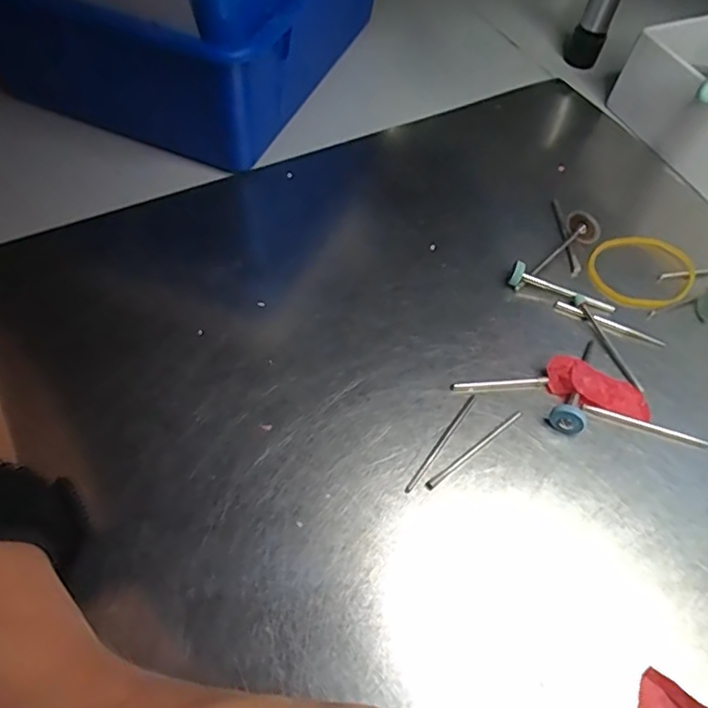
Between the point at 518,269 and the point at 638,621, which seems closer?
the point at 638,621

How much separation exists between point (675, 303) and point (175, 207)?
8.77 inches

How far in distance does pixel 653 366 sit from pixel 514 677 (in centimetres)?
12.5

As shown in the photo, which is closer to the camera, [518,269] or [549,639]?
[549,639]

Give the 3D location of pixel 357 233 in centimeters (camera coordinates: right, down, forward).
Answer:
(0.2, -7.2, 32.7)

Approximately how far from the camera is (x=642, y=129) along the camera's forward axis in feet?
0.935

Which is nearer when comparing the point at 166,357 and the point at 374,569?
the point at 374,569

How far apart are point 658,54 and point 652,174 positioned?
5.7 centimetres

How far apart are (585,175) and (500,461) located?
0.744 feet

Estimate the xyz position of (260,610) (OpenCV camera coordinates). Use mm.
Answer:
(-27, 74, 157)

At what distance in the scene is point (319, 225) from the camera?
298 mm

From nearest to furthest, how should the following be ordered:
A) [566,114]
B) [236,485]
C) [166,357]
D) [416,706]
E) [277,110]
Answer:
[416,706]
[236,485]
[277,110]
[166,357]
[566,114]

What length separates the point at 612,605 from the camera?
0.162 meters

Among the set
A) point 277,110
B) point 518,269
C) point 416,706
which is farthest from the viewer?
point 277,110

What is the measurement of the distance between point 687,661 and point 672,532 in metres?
0.037

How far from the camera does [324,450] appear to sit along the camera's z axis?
0.183 metres

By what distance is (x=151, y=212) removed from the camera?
0.817ft

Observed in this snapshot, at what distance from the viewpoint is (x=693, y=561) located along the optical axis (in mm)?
170

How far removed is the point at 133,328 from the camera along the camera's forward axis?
0.271 m

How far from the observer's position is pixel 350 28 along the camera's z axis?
0.976 ft

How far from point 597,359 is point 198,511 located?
154mm

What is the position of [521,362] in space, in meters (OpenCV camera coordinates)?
(0.064, 0.003, 0.208)

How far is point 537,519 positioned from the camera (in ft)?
0.573
